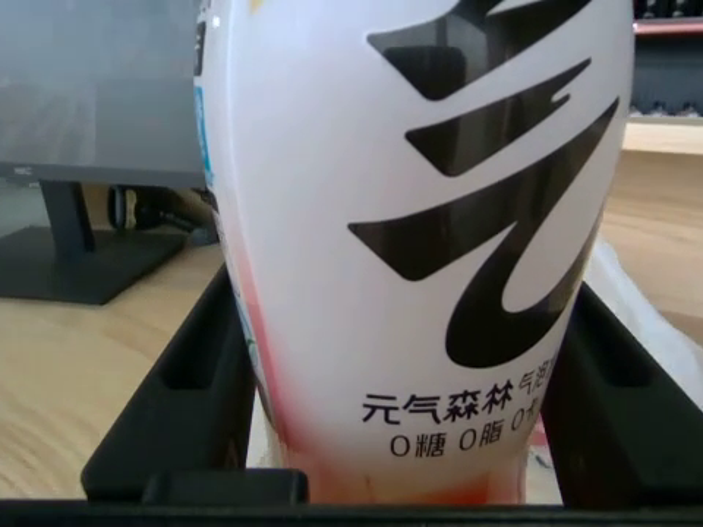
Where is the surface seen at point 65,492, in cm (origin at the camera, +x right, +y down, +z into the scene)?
(-14.9, 11.9, 24.9)

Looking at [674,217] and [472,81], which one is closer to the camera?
[472,81]

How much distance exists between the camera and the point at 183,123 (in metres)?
0.45

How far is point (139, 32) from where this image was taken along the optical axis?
451 millimetres

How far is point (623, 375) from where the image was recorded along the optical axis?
84 millimetres

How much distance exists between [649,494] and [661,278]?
1.457ft

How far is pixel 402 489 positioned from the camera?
0.08m

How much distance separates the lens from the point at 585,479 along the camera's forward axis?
0.261ft

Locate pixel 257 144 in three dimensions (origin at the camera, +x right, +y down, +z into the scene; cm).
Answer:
(-1.2, -1.5, 5.9)

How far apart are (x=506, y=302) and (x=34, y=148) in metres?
0.55

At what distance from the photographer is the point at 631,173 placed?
412 mm

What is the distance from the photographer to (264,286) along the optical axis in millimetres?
70

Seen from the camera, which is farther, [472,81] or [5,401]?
[5,401]

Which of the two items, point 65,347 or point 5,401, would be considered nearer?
point 5,401

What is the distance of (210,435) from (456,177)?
0.167ft

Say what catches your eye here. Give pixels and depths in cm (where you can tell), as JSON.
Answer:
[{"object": "bottle", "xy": [423, 220], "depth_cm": 6.0}, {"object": "bag", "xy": [687, 382]}]

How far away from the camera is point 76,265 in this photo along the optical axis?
0.51 m

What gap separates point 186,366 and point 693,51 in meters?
2.09
